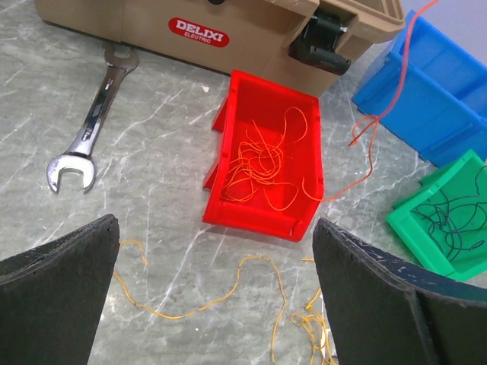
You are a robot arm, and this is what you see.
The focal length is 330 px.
The axial distance from the jaws to the red plastic bin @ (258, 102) is 27 centimeters.
The sideways correction needed to align the end effector with the red plastic bin is 4 centimeters to the right.
